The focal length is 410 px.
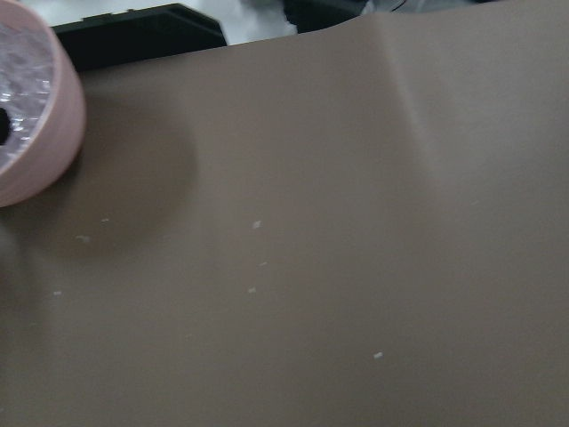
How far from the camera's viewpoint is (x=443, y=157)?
42.7 cm

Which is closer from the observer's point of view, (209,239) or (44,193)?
(209,239)

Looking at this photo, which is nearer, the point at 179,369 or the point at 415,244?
the point at 179,369

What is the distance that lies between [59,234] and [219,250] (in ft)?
0.543

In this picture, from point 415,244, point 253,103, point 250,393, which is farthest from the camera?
point 253,103

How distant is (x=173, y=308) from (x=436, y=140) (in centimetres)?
31.4

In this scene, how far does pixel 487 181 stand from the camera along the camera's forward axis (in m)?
0.414

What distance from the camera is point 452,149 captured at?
43.1cm

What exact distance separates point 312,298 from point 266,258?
0.191 ft

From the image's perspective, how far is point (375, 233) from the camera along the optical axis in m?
0.401

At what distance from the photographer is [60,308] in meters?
0.392

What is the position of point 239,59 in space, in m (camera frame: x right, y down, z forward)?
(-0.055, -0.189, 0.499)

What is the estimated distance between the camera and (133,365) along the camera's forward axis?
1.214 feet

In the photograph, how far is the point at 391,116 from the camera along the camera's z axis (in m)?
0.452

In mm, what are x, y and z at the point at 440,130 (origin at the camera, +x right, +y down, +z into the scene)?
(166, -91, 440)

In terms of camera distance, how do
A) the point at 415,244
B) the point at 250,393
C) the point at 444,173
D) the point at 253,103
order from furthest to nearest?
the point at 253,103 > the point at 444,173 > the point at 415,244 > the point at 250,393

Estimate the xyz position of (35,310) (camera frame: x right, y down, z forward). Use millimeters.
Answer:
(-238, 90, 392)

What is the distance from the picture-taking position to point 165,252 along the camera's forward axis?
405 millimetres

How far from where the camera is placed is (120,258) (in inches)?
15.96

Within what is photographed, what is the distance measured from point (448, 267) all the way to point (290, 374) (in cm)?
17.4

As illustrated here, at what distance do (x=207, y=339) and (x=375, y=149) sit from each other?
253 mm

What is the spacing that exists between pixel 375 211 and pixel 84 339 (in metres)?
0.301
